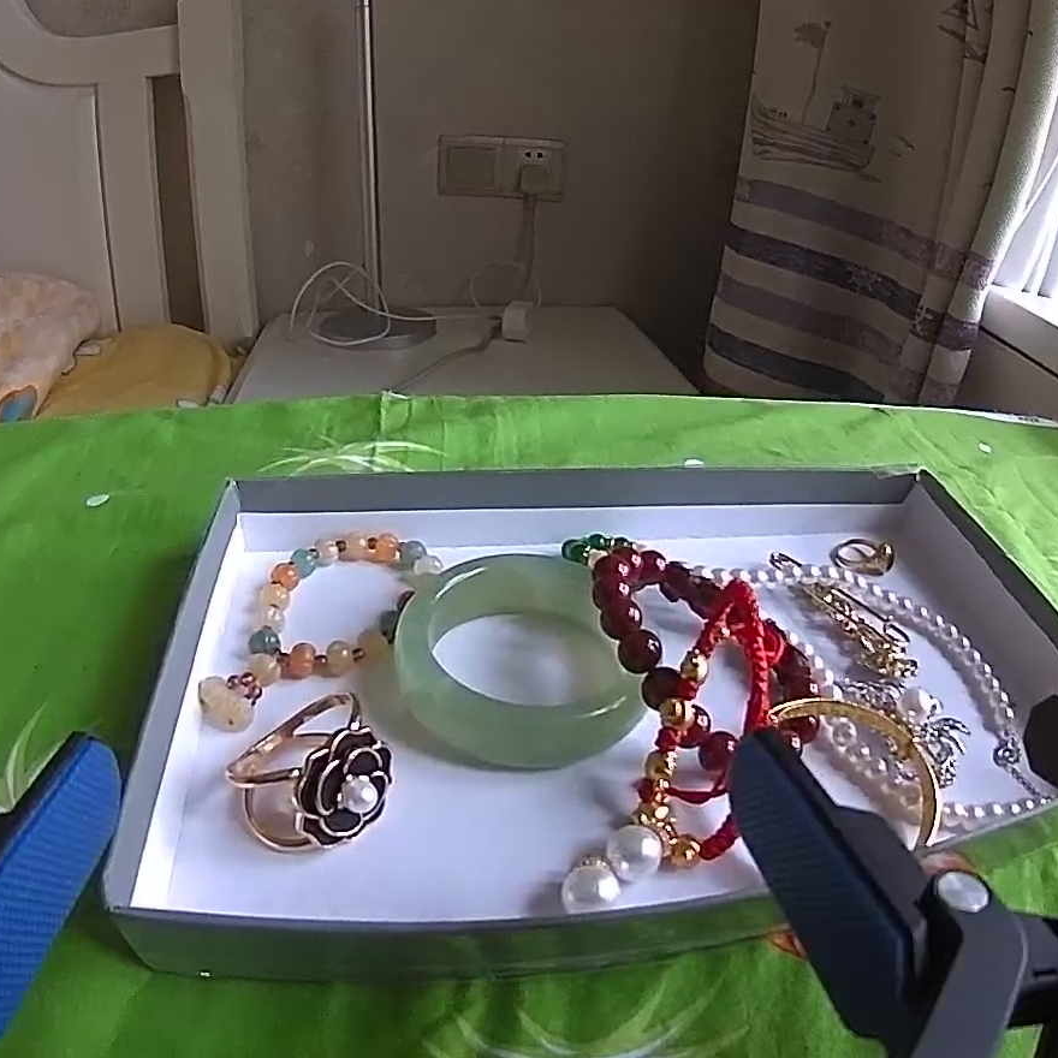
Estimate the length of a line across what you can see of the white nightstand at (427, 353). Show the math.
Actual size ≈ 51.3 cm
Opposite edges: (247, 357), (657, 349)
Apparent size = √((657 − 247)² + (357 − 349)²) = 410 px
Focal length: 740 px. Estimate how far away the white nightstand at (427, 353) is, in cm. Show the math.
Depth = focal length × actual size ÷ apparent size = 740 × 51.3 ÷ 410 = 92.6 cm
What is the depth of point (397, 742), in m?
0.198
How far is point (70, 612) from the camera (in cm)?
24.7
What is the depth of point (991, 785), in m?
0.169
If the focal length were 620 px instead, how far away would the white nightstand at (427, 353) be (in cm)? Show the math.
Depth = focal length × actual size ÷ apparent size = 620 × 51.3 ÷ 410 = 77.6 cm
